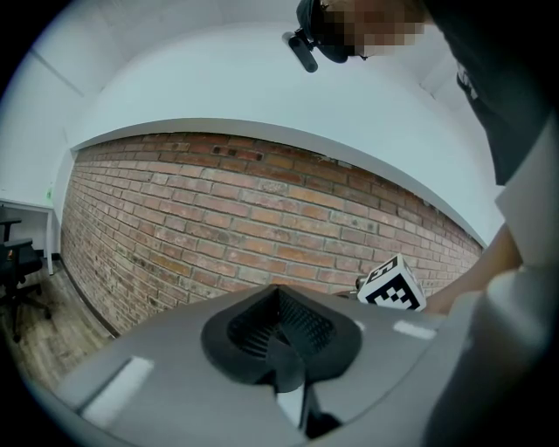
What's the extra depth of the spot at (274, 214) beyond the spot at (350, 292)? Use cm. Leave out the unit.
=> 27.3
If I'm looking through this camera, how far away is the spot at (330, 230)? Use cm. Leave out the unit.
=> 49.4
The spot at (175, 140): less than 110 cm from camera?
=> yes
In terms of distance from the camera, does the spot at (330, 236) exceed the spot at (361, 150)?
=> yes
Straight-line distance, the spot at (370, 240) to the spot at (330, 236)? Use cm. Leave out the unit.
=> 19.6
From this vantage point, how far off is the spot at (370, 240)? Use cm. Leave out the unit.
=> 49.8
The spot at (361, 150) is how far from the spot at (274, 214)? Use cm. Leave out the unit.
=> 38.6
how far apart the spot at (350, 292) and the spot at (330, 230)
Use cm. Leave out the unit.
=> 30.3
